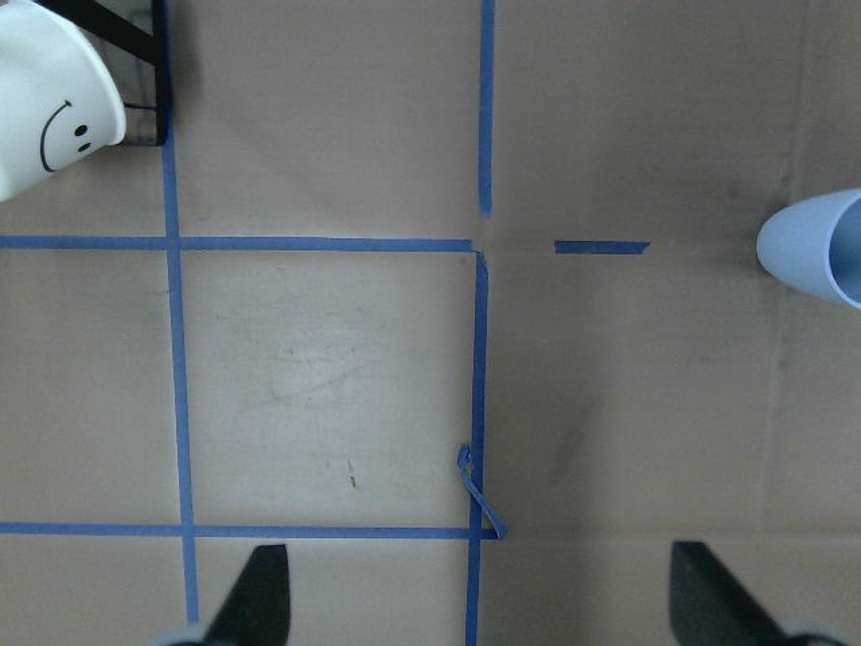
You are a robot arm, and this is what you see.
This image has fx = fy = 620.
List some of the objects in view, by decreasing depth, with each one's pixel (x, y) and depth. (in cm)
1. black metal rack: [143, 78], 44.8 cm
2. light blue cup: [813, 245], 39.3 cm
3. white smiley face cup: [61, 104], 34.8 cm

